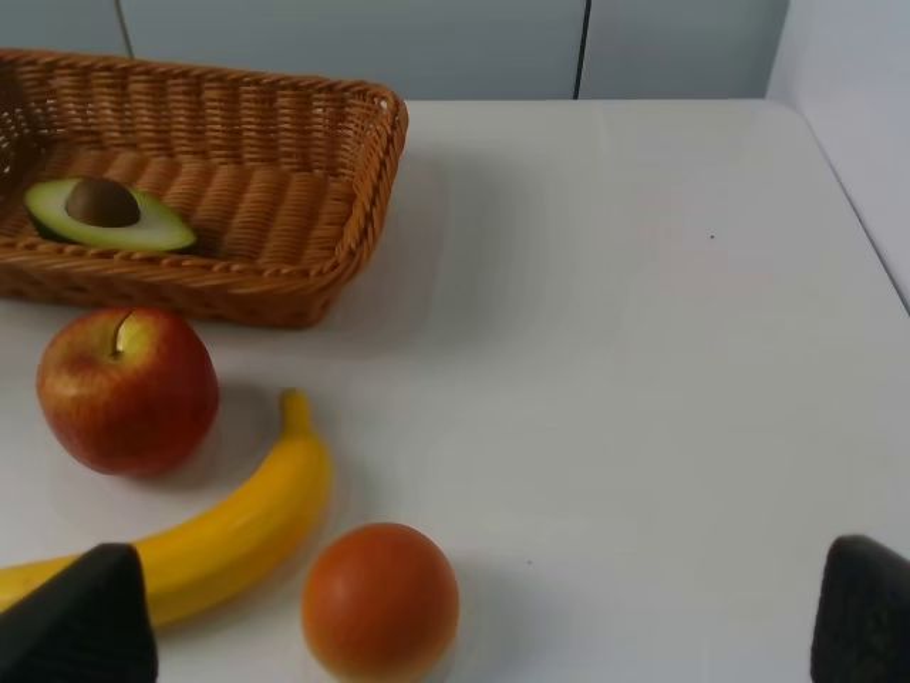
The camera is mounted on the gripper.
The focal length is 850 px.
Is the tool tip left of the banana at (213, 555)? Answer: No
How far is the avocado at (93, 212) laterally from where the fingertips are? Give it in cm. No need to be exact. Answer: 20 centimetres left
Distance from the jaw tips to the banana at (213, 555) along the approach axis? Give it in cm. No need to be exact. Answer: 21 centimetres
